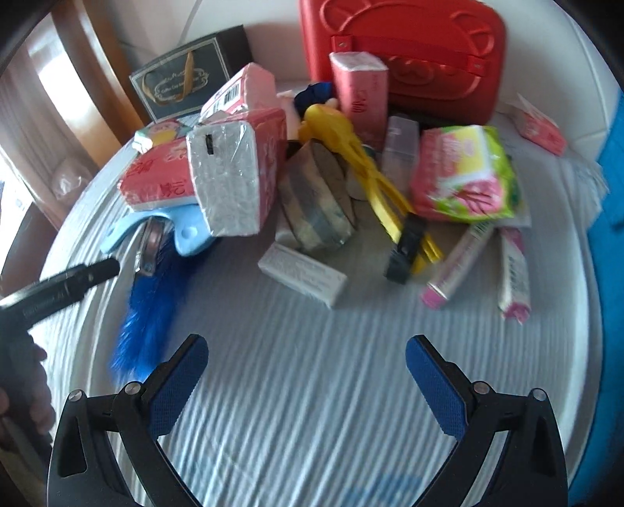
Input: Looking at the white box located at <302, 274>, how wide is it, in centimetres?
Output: 2.8
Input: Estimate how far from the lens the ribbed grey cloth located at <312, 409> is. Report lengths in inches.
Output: 5.9
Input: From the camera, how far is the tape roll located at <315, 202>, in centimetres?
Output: 17.6
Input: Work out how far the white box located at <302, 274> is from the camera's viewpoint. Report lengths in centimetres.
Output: 18.6
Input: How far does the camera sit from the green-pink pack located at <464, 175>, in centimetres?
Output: 16.6
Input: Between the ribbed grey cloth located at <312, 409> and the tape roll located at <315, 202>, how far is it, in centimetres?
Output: 15.3
